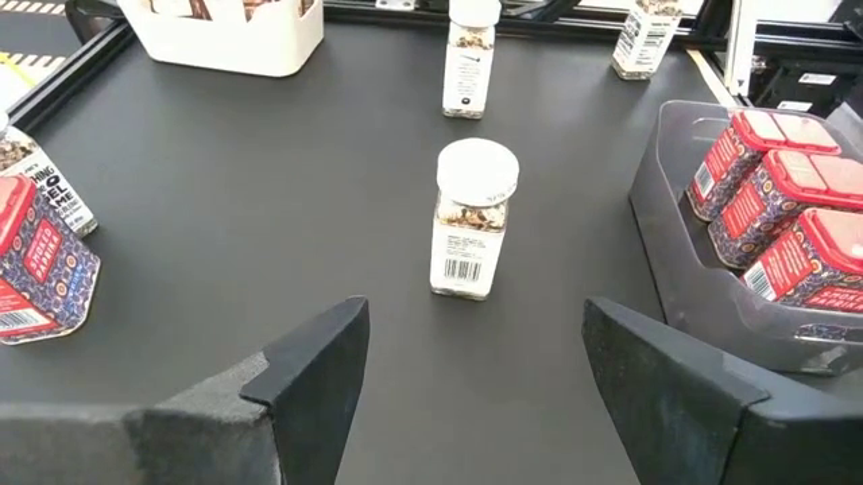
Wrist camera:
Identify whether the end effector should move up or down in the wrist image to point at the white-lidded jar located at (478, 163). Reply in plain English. Seen from the hand camera, aiming at the white-lidded jar located at (478, 163) calls for a shift up.
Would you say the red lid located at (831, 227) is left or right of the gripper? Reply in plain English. The red lid located at (831, 227) is positioned to the gripper's right.
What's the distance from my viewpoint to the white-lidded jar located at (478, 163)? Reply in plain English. In camera coordinates, the white-lidded jar located at (478, 163) has a depth of 245 millimeters.
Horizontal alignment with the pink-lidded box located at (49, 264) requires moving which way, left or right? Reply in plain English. To reach the pink-lidded box located at (49, 264), the hand has to go left.
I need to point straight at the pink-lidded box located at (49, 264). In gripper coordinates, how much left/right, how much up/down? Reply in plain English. In the gripper's frame, pointing the fingers straight at the pink-lidded box located at (49, 264) calls for a shift of 244 millimeters left and 44 millimeters down.
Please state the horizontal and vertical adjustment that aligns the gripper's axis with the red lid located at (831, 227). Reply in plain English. To line the gripper up with the red lid located at (831, 227) in its own frame, it should move 227 millimeters right and 22 millimeters down.
